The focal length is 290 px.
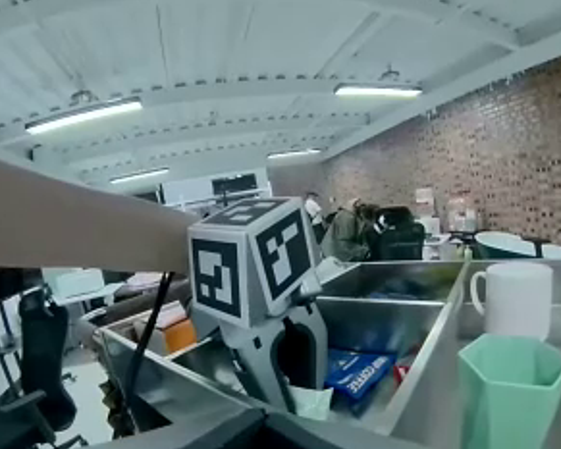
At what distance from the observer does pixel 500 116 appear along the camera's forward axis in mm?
2966

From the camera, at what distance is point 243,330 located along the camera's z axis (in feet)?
0.682

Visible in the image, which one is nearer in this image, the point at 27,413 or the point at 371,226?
the point at 27,413

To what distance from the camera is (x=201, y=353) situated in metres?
0.293

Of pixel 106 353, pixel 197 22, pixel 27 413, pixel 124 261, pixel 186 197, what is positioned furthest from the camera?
pixel 186 197

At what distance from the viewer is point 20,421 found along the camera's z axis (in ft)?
2.885

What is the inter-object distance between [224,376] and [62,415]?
1573 millimetres

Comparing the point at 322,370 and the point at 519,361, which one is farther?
the point at 322,370

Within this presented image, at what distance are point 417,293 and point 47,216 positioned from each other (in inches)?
22.80

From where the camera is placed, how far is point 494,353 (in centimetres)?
16.8

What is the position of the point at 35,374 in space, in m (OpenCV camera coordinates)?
(-1.414, 0.810, 1.213)

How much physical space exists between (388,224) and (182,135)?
3168mm

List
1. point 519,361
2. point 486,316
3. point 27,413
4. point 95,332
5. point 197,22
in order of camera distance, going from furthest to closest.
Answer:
1. point 197,22
2. point 27,413
3. point 95,332
4. point 486,316
5. point 519,361

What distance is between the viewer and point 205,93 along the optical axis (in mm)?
3293

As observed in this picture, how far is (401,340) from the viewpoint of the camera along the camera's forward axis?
1.049ft

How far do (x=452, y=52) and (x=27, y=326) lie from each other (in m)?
4.654

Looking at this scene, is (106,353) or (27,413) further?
(27,413)

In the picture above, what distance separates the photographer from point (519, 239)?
2004 millimetres

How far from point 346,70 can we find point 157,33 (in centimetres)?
221.6

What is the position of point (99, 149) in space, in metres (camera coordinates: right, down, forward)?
(-2.641, -1.177, 3.882)

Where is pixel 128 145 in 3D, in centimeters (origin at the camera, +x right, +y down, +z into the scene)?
(-219.7, -120.2, 395.7)

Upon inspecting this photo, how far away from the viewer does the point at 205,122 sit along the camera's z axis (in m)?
4.169

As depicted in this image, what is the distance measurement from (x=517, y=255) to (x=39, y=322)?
3.378 m
